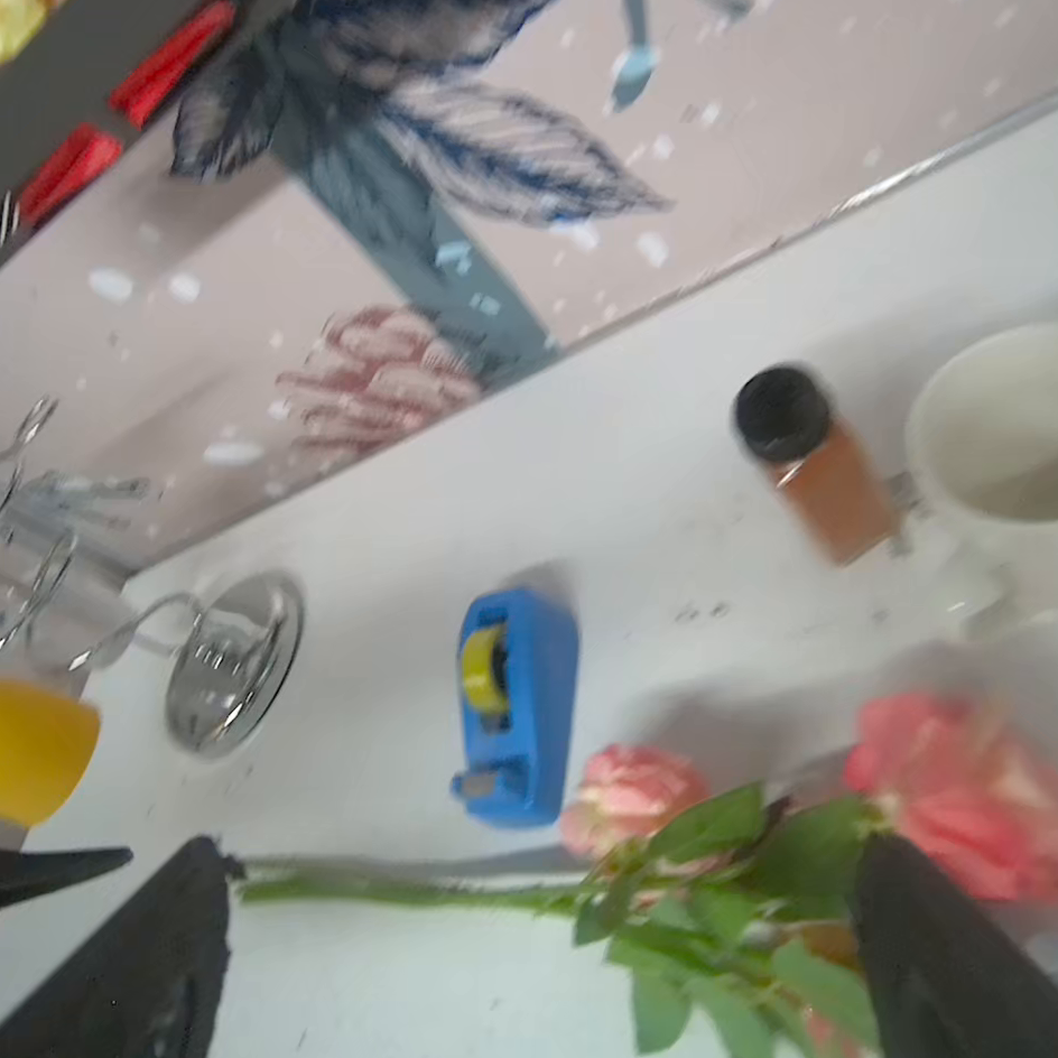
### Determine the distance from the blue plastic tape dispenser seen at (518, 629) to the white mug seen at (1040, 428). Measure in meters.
0.273

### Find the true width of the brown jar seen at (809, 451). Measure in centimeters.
4.0

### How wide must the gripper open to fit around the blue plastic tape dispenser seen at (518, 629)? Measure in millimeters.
64

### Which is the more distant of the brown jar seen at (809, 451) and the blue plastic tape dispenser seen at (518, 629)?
blue plastic tape dispenser

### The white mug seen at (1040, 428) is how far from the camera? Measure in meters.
0.313

